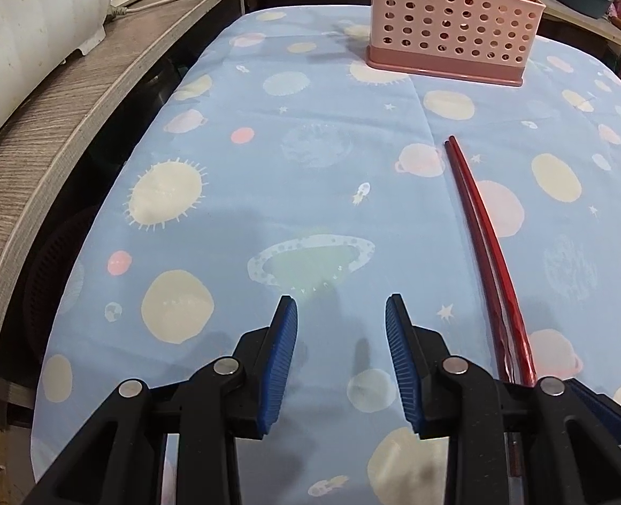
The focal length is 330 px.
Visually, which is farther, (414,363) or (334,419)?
(334,419)

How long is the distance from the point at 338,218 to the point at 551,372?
0.546 feet

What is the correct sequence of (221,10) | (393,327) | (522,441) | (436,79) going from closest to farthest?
1. (522,441)
2. (393,327)
3. (436,79)
4. (221,10)

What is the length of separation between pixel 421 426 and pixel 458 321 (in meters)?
0.116

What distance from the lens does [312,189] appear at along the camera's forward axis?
22.2cm

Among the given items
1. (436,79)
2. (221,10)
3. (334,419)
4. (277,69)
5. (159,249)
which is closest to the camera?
(334,419)

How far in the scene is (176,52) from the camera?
0.465 m

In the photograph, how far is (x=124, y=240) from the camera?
0.211 m

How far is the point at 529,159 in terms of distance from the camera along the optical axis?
0.740ft

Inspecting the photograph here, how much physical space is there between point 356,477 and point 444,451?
46 mm

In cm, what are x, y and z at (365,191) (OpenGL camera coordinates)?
(3.7, 4.1, -21.9)

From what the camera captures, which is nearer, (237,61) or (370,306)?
(370,306)

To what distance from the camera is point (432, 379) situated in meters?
0.077

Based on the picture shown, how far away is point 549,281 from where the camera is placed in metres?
0.173

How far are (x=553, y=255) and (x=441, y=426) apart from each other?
18.1 cm

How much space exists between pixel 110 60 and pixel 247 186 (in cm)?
20.9

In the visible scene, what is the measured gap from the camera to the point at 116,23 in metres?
0.310

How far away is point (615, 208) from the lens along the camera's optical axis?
0.635ft

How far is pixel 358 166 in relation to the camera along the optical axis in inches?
9.06

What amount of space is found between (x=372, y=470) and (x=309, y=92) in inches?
11.70

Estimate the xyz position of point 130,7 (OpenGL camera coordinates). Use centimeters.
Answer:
(-29.6, 36.4, -34.8)

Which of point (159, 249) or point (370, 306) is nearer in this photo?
point (370, 306)

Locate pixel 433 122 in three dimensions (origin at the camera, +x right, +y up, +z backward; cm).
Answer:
(10.4, 11.0, -25.1)
